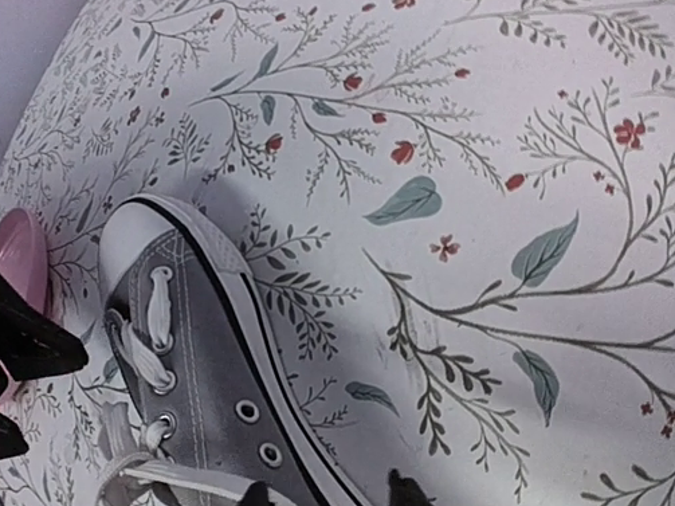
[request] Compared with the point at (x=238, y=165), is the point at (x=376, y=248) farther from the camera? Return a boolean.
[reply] false
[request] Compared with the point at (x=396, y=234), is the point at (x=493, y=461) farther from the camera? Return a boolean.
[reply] false
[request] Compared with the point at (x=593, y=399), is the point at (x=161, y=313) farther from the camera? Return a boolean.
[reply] true
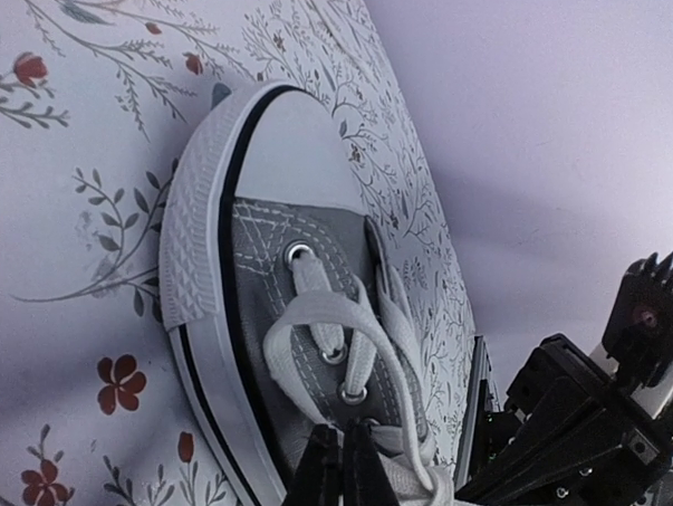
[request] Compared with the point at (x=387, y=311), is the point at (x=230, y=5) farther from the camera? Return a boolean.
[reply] true
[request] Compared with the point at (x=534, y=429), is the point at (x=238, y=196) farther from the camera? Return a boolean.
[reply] false
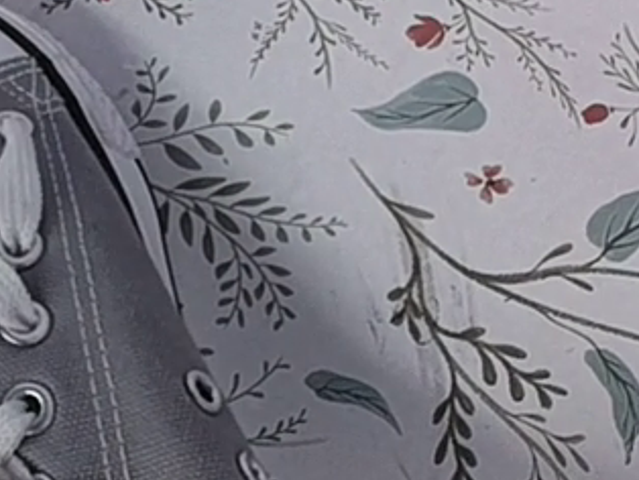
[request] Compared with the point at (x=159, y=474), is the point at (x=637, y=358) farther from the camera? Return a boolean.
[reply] true
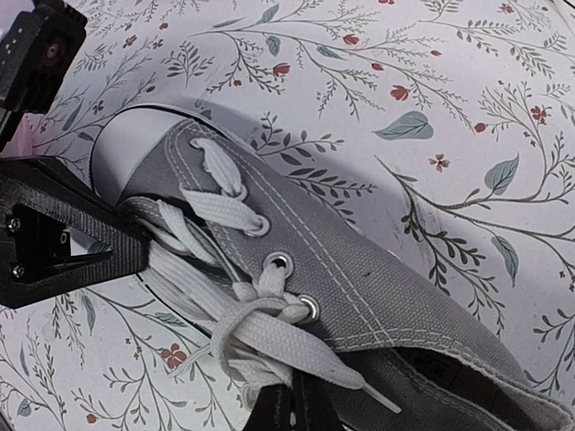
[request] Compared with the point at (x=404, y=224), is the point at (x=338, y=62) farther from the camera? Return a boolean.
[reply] true
